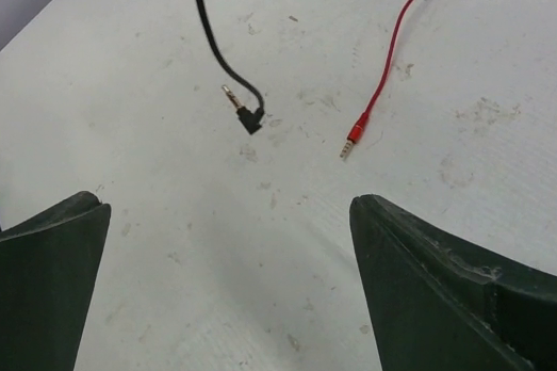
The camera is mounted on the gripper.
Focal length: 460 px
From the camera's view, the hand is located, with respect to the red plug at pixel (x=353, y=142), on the left.
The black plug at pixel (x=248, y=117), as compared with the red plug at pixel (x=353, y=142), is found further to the left in the image.
